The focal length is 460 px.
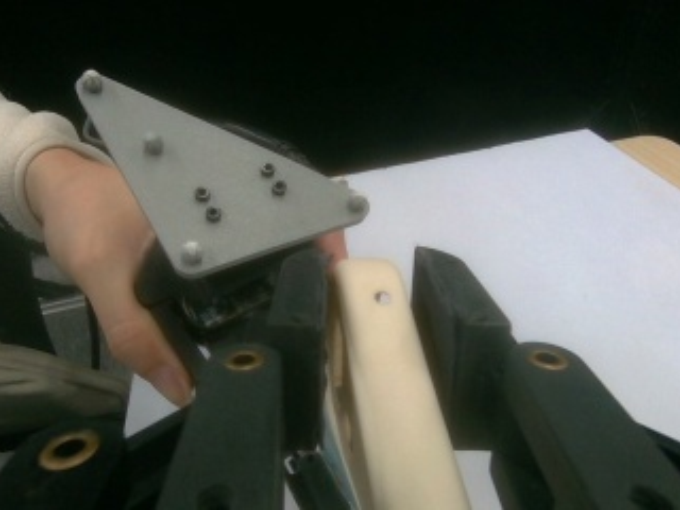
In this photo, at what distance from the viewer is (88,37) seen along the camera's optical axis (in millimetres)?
736

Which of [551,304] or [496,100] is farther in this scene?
[496,100]

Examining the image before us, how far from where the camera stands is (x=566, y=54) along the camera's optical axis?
49.25 inches

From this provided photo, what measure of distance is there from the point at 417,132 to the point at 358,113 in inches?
7.27

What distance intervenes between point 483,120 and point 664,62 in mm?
489

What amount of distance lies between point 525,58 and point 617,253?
0.993 m

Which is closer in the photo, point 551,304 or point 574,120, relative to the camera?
point 551,304

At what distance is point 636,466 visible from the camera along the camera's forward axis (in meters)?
0.050

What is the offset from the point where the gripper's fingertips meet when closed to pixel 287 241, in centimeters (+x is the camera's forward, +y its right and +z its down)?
(1.8, -2.1, -1.0)

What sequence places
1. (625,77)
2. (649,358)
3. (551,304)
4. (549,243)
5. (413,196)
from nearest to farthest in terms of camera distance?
(649,358), (551,304), (549,243), (413,196), (625,77)

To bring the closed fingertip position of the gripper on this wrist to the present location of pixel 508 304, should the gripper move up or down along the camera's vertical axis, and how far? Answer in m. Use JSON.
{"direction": "down", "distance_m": 0.031}

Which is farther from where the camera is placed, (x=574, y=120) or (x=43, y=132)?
(x=574, y=120)

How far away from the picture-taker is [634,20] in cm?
122.2

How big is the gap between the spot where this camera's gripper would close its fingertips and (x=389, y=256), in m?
0.289

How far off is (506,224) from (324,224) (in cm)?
32.8

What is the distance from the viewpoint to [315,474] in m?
0.160

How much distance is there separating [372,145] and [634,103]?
0.804 meters

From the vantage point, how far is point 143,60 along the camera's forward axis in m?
0.788

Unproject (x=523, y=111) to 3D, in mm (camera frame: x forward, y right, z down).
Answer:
(1290, 510, -398)

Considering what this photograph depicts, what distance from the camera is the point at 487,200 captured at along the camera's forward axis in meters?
0.450

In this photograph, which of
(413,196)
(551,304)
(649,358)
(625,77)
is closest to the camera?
(649,358)

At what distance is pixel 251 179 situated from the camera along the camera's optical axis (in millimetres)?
135

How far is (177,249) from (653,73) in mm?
1513

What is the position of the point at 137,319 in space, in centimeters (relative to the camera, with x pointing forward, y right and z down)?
(15.7, -7.0, 2.2)

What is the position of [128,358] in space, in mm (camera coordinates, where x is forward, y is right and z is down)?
(155, -72, 35)

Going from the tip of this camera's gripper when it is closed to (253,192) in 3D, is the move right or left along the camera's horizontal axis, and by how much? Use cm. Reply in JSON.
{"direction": "left", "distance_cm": 3.1}

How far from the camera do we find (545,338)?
32.2cm
